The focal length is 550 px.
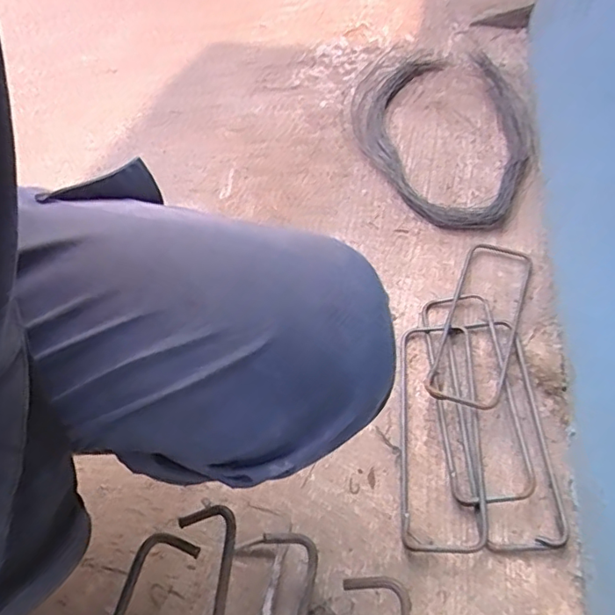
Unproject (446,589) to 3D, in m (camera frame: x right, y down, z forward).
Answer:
(0.117, 0.237, 0.465)

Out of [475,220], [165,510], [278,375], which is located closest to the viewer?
[278,375]

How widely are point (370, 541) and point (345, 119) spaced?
0.65 meters

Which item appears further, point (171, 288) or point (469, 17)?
point (469, 17)

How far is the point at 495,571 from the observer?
46.9cm

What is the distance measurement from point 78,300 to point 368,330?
0.15m

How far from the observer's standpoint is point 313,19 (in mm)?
1143

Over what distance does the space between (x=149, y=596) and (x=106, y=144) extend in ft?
2.23

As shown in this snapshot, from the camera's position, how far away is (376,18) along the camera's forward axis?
104.9 cm

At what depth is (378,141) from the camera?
33.08 inches

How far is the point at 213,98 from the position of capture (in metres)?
0.96

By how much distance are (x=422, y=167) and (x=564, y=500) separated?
0.49m

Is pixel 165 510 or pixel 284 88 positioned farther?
pixel 284 88

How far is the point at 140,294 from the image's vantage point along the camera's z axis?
0.28 meters

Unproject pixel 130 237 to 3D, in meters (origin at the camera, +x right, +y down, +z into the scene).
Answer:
(-0.095, -0.038, 0.298)

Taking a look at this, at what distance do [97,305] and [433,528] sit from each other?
36.7 cm

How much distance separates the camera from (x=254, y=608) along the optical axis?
0.48m

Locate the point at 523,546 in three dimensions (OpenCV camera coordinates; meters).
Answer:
(0.185, 0.205, 0.475)

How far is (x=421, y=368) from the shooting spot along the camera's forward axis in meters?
0.59

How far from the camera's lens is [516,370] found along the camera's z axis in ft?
1.86

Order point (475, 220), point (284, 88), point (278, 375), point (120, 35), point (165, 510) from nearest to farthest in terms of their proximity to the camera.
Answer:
1. point (278, 375)
2. point (165, 510)
3. point (475, 220)
4. point (284, 88)
5. point (120, 35)

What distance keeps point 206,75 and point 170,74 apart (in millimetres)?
66

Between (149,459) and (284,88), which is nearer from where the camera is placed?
(149,459)
